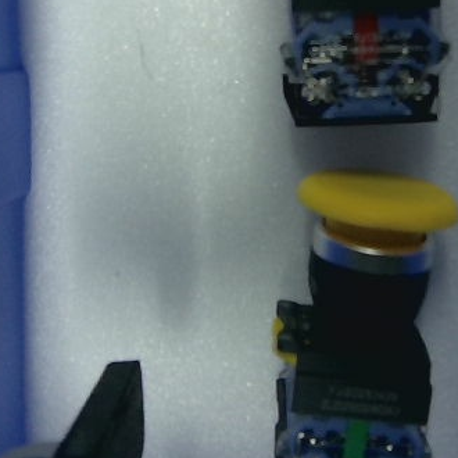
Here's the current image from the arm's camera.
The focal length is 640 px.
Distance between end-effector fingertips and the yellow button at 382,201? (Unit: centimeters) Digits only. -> 4.5
